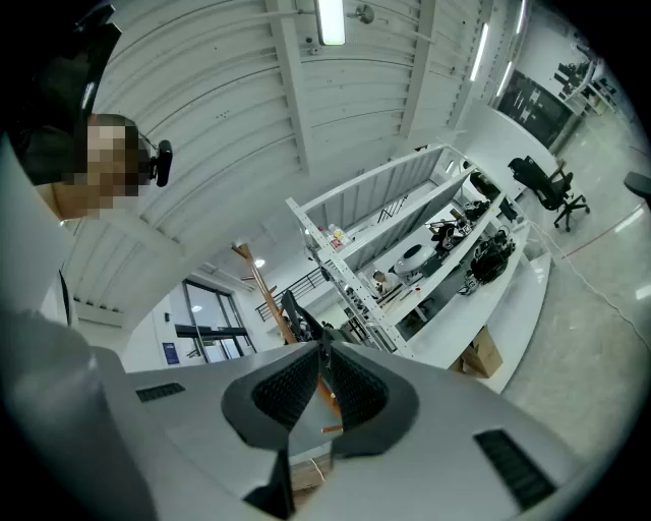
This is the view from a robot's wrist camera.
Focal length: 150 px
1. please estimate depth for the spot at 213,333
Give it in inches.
139.3
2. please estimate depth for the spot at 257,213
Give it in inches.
72.9
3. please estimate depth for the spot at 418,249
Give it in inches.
42.2
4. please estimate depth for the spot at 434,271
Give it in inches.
31.1
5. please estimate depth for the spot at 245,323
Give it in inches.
212.3
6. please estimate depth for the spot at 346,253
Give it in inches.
31.1
